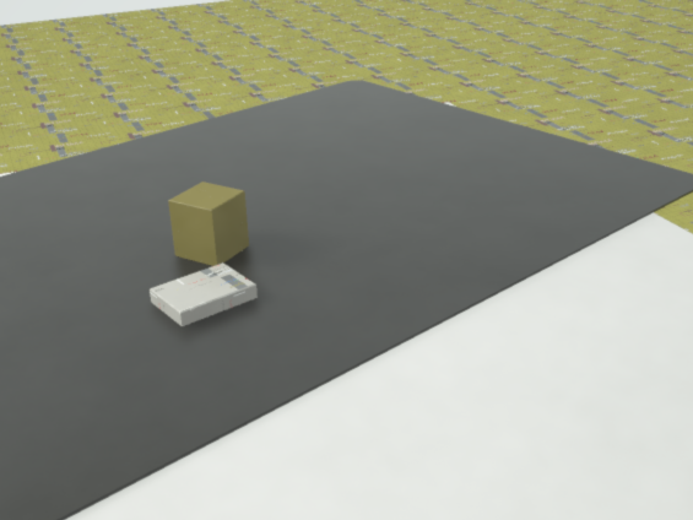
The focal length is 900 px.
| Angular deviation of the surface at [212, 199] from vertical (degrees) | 90 |
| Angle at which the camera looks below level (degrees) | 27 |
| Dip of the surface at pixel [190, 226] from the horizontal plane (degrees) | 90 |
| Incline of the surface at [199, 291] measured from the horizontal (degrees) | 0 |
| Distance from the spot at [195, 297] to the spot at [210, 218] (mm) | 67 |
